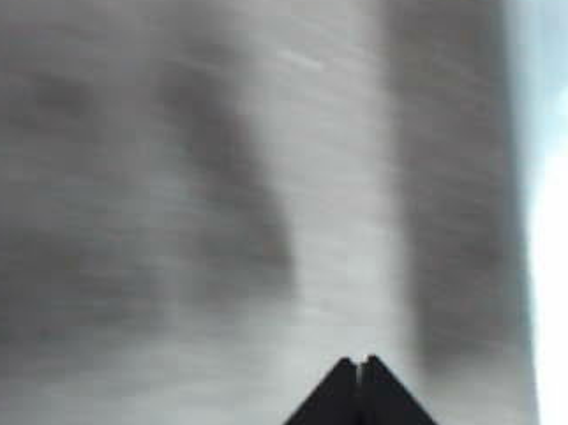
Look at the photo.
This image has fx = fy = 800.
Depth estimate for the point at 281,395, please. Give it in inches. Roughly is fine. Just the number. 6
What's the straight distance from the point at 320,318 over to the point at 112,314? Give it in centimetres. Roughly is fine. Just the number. 4
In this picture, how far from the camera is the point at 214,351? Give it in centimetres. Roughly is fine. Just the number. 14
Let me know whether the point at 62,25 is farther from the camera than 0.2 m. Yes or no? No
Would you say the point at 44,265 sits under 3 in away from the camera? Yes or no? No
